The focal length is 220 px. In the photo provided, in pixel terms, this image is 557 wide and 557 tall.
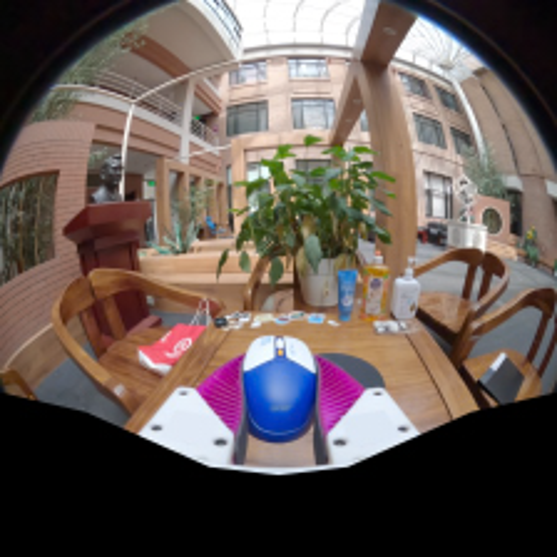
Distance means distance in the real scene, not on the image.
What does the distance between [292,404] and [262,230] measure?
117.9 centimetres

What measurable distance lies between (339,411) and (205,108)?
823.8 centimetres

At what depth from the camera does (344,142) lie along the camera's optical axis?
378.4 cm

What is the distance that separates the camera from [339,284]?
638 mm

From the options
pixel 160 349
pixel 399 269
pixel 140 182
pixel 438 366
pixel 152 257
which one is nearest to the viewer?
pixel 438 366

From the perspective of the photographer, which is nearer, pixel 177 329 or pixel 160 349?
pixel 160 349

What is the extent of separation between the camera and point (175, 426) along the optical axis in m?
0.067

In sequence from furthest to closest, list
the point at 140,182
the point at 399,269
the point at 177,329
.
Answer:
the point at 140,182 → the point at 399,269 → the point at 177,329

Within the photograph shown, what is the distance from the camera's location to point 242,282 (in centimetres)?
178.2

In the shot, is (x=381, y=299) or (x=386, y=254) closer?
(x=381, y=299)

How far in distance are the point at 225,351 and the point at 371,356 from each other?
365 millimetres

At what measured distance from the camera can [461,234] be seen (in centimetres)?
403.8

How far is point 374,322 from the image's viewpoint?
24.52 inches

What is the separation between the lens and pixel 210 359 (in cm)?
48.8

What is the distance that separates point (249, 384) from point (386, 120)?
78.37 inches

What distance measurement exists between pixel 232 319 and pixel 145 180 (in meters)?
7.537

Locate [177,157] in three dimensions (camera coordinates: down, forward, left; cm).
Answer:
(-354.3, 519.7, 298.5)

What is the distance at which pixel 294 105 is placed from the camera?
17.688 ft

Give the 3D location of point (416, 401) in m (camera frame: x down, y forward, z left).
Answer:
(0.238, 0.301, -0.265)

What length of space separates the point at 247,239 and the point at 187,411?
1187 mm

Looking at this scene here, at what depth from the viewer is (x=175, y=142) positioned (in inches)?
191.31

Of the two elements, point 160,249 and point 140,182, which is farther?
point 140,182

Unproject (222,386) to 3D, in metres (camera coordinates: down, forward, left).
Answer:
(0.060, 0.107, 0.031)
